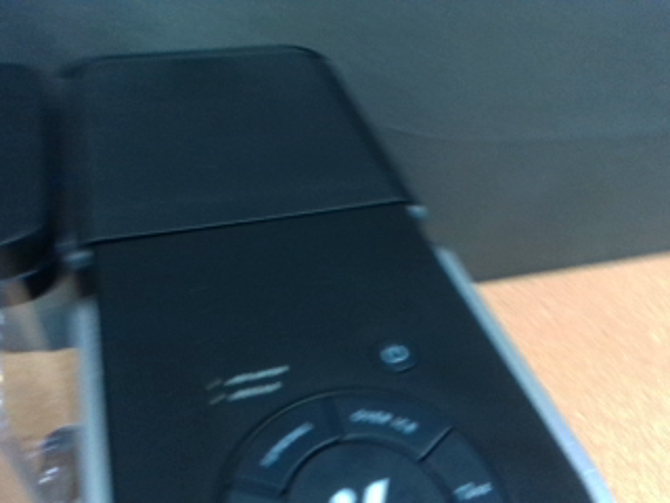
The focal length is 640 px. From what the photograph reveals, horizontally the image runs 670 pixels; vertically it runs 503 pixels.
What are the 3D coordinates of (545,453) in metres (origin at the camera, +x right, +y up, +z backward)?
(0.050, -0.051, -0.162)

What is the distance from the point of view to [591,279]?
2.163ft

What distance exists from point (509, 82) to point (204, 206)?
0.303 metres

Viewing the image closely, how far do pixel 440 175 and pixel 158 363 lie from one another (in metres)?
0.376

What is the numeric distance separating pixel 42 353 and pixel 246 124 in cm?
11.7

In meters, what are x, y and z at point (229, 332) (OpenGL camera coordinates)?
(-0.033, -0.023, -0.181)

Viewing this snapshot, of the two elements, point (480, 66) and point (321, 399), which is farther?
point (480, 66)

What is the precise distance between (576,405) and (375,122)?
0.293 m

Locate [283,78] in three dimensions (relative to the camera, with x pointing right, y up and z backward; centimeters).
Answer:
(-2.8, 7.8, -28.9)

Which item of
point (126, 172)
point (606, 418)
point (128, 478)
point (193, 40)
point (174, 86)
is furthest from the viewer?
point (606, 418)

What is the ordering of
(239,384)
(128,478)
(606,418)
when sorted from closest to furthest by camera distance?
(128,478)
(239,384)
(606,418)

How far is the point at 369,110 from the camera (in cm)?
46.9

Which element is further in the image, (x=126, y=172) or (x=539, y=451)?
(x=126, y=172)

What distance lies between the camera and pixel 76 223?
8.23 inches

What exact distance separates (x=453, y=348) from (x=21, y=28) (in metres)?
0.316

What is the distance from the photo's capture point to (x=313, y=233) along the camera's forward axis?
8.48 inches

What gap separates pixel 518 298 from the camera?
2.069 ft

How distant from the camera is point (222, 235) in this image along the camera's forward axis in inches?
8.29

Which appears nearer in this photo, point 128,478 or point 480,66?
point 128,478

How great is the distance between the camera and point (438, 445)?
16.0 cm

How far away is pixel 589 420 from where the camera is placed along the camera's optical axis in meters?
0.536

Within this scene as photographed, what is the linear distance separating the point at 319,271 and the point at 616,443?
41.9cm

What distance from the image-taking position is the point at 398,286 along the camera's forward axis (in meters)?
0.200
